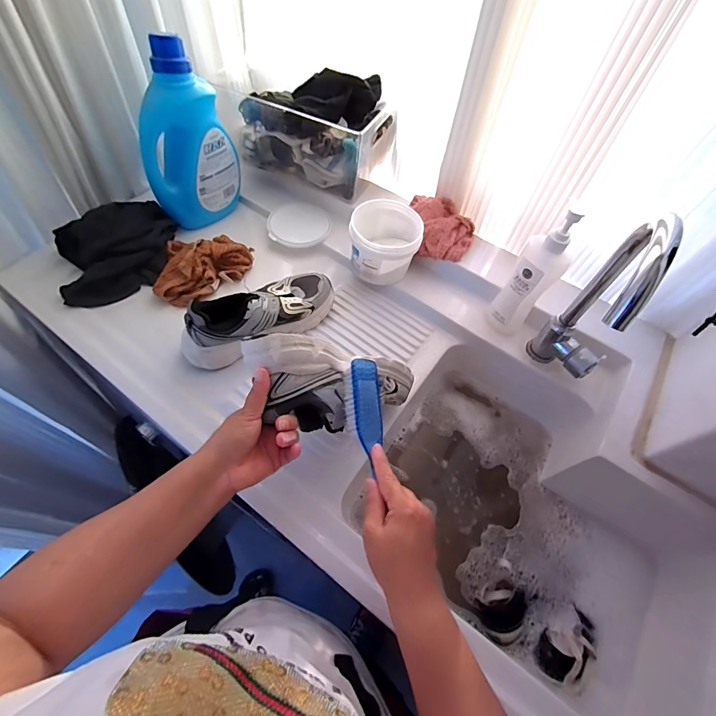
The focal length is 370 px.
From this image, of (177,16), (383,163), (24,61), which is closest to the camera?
(24,61)

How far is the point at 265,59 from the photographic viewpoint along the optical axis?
75.5 cm

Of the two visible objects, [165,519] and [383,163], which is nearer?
[165,519]

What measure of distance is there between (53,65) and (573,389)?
0.910 meters

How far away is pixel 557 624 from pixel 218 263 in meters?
0.752

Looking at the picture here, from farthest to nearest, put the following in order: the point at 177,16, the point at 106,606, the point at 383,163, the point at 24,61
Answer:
1. the point at 383,163
2. the point at 177,16
3. the point at 24,61
4. the point at 106,606

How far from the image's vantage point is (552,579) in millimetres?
544

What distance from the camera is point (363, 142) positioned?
0.659 metres

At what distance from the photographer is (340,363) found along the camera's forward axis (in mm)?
446

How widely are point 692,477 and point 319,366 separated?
0.470 m

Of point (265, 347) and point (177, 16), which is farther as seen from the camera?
point (177, 16)

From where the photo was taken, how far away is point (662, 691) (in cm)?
44.0

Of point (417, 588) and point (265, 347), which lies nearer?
point (417, 588)

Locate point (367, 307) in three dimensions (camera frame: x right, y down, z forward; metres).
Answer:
(0.018, -0.093, 0.688)

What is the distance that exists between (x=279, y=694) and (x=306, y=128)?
74.5 centimetres

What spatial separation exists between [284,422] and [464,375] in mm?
430

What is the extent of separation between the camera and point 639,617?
1.691 ft

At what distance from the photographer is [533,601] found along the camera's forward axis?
1.739ft

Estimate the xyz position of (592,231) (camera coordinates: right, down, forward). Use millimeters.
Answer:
(371, -201, 589)

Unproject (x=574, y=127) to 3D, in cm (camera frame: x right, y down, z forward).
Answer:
(29.0, -30.9, 50.0)

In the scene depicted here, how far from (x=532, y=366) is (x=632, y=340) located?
6.21 inches

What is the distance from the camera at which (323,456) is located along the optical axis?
0.534 m

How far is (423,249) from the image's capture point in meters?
0.660
